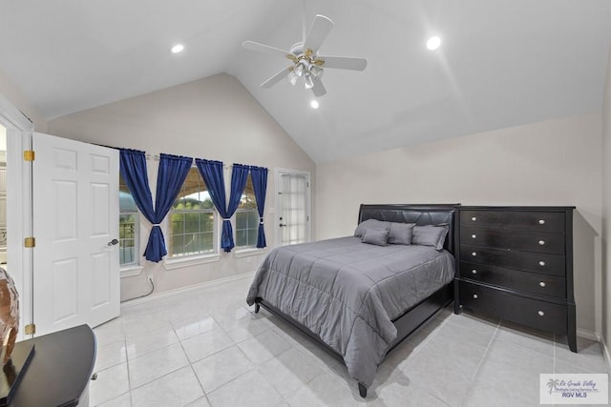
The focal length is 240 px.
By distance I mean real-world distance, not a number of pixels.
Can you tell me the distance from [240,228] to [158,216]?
4.64 feet

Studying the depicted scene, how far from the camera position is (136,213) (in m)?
3.43

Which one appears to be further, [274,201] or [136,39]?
[274,201]

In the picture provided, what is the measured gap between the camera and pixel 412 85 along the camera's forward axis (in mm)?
3141

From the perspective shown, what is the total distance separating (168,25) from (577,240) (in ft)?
15.2

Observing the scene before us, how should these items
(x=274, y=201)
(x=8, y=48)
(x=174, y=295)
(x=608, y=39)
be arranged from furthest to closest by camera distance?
(x=274, y=201) > (x=174, y=295) > (x=608, y=39) > (x=8, y=48)

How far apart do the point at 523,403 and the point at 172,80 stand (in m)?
4.91

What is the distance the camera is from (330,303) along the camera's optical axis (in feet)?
6.89

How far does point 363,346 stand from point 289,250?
1.32 meters

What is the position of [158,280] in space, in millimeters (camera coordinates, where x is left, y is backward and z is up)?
(2132, -3561, -1125)

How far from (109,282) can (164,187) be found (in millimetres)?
1359

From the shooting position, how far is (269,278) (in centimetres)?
282

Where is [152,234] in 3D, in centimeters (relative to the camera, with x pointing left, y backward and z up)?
(215, -343, -43)

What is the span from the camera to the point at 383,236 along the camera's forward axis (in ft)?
11.1

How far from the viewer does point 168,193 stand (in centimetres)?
356

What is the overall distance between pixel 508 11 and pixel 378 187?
2796mm

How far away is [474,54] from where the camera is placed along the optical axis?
8.41 feet

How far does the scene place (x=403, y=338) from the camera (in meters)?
2.26

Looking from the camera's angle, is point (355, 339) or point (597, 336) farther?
point (597, 336)

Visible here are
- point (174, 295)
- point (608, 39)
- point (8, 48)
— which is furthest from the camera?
point (174, 295)

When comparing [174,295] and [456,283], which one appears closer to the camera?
[456,283]

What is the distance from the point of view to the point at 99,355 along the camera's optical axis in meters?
2.23

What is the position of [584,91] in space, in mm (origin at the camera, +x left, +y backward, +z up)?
(-2813, -2465, 1135)
